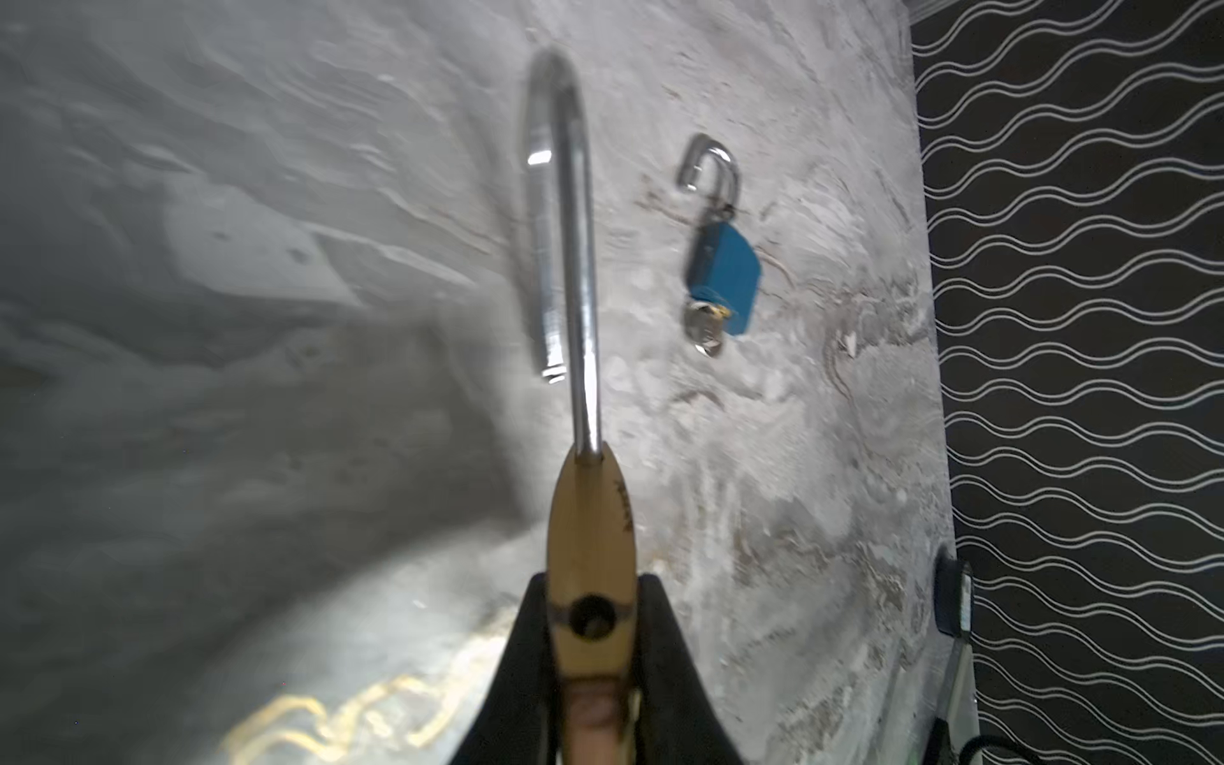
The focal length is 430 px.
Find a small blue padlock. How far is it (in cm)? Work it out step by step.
Location: (724, 266)
Edge pixels: (714, 140), (725, 333)
Size in the image = sqrt((725 - 714)**2 + (333 - 140)**2) = 193 px
Physical size ~ 8.7 cm
Depth = focal length * physical size / size in the image = 430 * 8.7 / 193 = 19.4 cm
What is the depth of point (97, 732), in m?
0.074
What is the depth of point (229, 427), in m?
0.087
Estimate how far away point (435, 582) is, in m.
0.113
